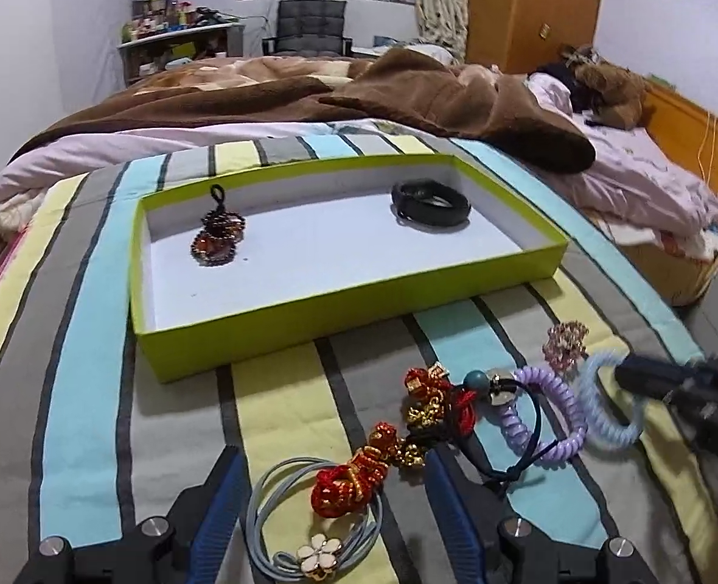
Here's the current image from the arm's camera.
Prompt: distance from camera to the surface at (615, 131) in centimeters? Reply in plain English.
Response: The photo places the surface at (615, 131) at a depth of 114.6 cm.

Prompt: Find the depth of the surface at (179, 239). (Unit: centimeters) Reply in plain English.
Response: From the viewpoint of this photo, the surface at (179, 239) is 24.8 cm away.

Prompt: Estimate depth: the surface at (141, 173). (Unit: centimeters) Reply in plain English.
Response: From the viewpoint of this photo, the surface at (141, 173) is 33.4 cm away.

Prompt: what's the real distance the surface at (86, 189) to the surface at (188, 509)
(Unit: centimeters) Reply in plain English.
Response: The estimated distance from the surface at (188, 509) to the surface at (86, 189) is 38.4 cm.

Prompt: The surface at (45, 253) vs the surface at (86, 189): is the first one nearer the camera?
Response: yes

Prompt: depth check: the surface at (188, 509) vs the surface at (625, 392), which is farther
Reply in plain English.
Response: Ranking the surface at (188, 509) and the surface at (625, 392) by depth, the farther comes out as the surface at (625, 392).

